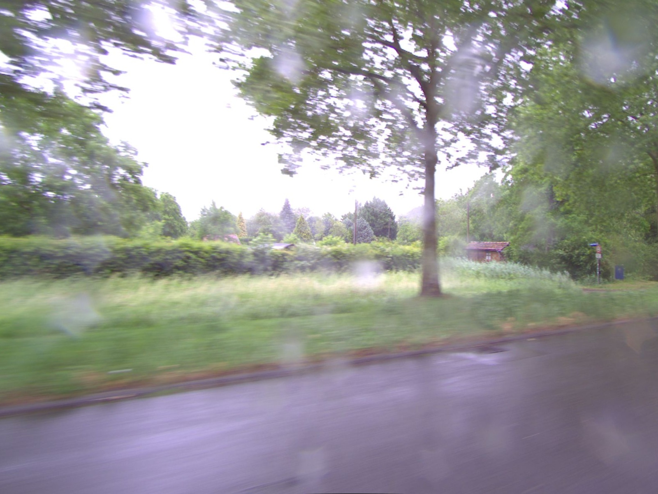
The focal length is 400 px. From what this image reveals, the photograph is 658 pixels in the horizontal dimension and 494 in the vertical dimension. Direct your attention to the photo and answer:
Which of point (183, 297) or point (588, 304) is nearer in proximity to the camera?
point (588, 304)

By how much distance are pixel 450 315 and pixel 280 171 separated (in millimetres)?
8906

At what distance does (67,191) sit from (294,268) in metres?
12.3

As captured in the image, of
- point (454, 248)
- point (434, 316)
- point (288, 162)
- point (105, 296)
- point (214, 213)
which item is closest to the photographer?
point (434, 316)

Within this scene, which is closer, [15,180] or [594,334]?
[594,334]

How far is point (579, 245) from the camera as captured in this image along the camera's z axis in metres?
31.6

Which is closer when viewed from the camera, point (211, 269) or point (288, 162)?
point (288, 162)

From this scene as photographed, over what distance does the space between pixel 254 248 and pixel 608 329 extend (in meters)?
19.0

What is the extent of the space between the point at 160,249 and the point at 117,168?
8.28m

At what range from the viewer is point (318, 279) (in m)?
22.7

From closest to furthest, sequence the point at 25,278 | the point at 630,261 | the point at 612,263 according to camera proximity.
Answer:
the point at 25,278, the point at 612,263, the point at 630,261

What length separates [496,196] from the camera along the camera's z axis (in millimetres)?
37436

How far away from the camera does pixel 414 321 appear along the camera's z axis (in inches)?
280

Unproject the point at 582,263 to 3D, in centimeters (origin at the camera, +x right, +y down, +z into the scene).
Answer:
(2064, 130, 3159)

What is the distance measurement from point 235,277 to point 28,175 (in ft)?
37.0

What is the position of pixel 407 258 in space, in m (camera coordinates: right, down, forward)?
(6.16, 0.87, 31.09)

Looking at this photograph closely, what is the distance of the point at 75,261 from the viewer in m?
19.1

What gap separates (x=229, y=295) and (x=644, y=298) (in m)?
14.0

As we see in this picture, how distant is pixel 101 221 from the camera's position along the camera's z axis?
2394cm

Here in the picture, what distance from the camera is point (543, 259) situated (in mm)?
34624

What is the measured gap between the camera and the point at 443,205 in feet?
233

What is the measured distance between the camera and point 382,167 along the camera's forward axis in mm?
18611

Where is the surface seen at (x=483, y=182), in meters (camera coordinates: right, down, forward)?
(14.77, -5.98, 37.86)
